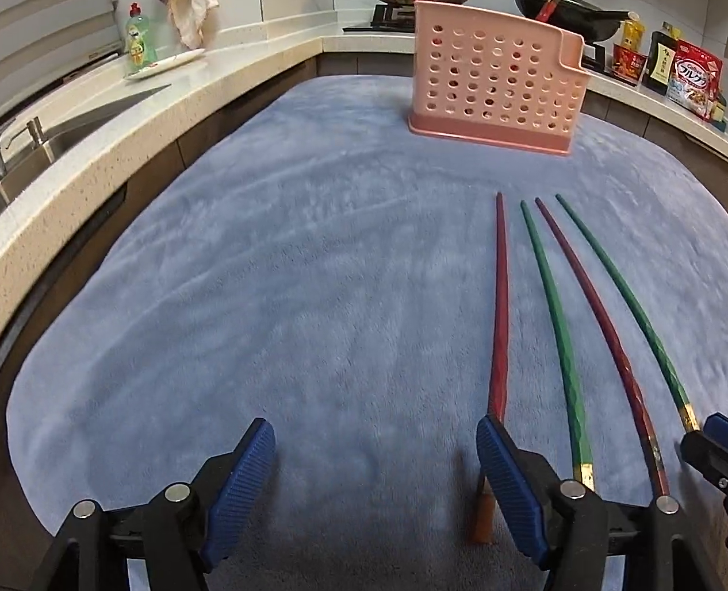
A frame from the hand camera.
Query: How far is the point at 321,146 to the point at 152,393? Answer in centimeters.
Result: 25.8
Query: distance from camera to the point at 152,393? Answer in centimeters.
Result: 15.0
Query: Now determine: the point at 563,197 or the point at 343,513, which is farther from the camera?
Result: point at 563,197
